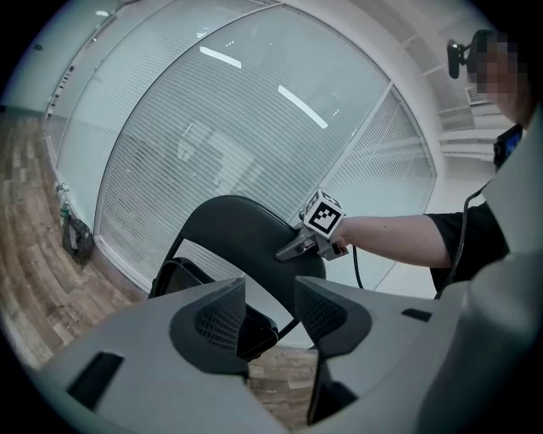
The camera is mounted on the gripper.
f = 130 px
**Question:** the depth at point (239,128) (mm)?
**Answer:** Around 490 mm.

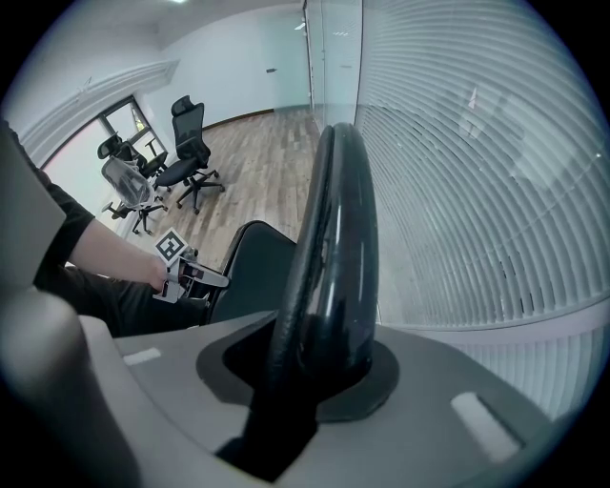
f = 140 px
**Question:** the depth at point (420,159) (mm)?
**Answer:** Around 350 mm.

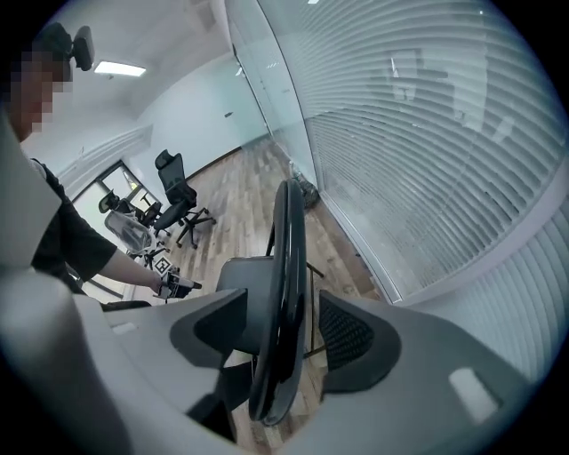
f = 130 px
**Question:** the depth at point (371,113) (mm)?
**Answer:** Around 314 mm.

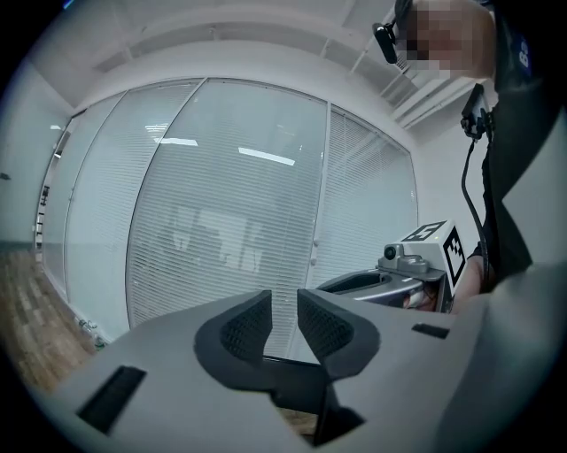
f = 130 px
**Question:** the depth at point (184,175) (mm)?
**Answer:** Around 493 mm.

